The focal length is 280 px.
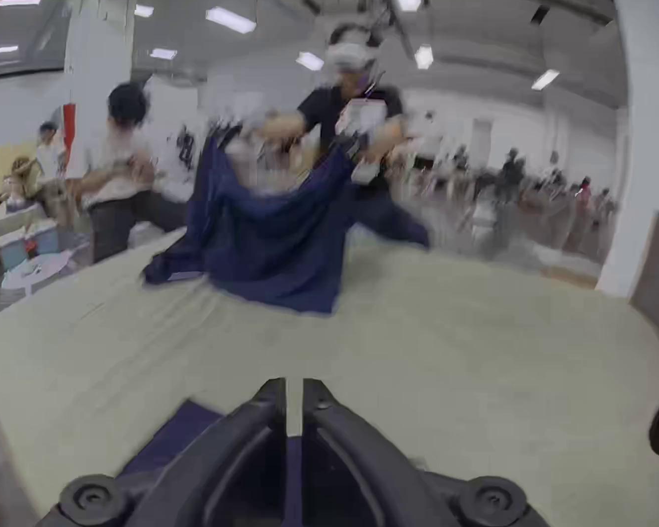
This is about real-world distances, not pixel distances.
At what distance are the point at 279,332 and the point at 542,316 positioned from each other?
2.216ft

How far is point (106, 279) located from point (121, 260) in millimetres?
144

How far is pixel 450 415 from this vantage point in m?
0.359

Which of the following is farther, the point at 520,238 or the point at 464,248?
the point at 520,238

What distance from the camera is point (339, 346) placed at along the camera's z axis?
1.632 ft

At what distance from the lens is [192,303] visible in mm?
587

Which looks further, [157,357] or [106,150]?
[106,150]

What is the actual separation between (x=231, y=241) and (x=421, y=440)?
583mm

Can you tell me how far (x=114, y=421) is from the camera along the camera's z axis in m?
0.276

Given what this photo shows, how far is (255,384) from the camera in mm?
396

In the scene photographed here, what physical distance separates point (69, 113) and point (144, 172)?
337.0 centimetres

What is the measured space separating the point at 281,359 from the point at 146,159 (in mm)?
1280

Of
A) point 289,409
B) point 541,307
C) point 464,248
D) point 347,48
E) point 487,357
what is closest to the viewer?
point 289,409

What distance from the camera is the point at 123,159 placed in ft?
3.453

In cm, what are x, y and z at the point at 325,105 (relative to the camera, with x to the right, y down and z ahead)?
(-0.2, -71.1, 114.5)

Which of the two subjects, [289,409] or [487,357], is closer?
[289,409]

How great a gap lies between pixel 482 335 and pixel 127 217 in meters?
1.469

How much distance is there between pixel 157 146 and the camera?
3.695 meters

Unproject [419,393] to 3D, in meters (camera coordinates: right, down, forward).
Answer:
(0.144, 0.201, 0.401)

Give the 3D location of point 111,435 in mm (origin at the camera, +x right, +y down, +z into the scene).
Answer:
(-287, 236, 254)

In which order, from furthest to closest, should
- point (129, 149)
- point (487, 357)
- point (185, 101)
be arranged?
point (185, 101), point (129, 149), point (487, 357)

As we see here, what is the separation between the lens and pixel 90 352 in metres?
0.386

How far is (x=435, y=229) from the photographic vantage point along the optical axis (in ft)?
10.664
